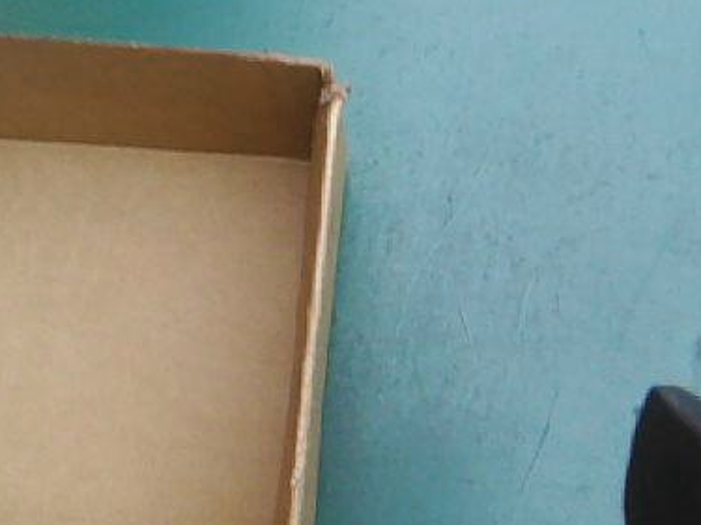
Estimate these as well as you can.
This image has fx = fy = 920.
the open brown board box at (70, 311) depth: 15.8 inches
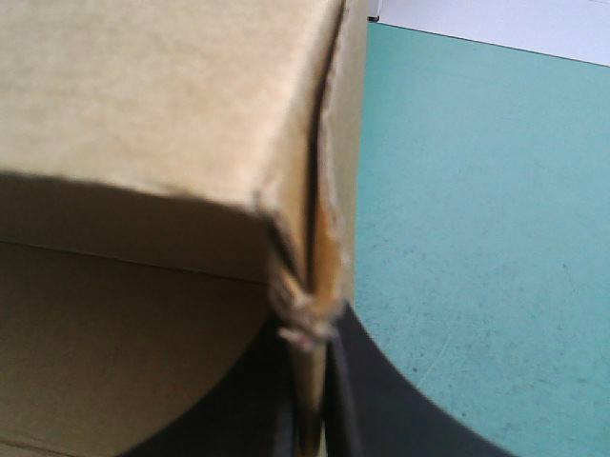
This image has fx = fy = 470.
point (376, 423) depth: 2.7 inches
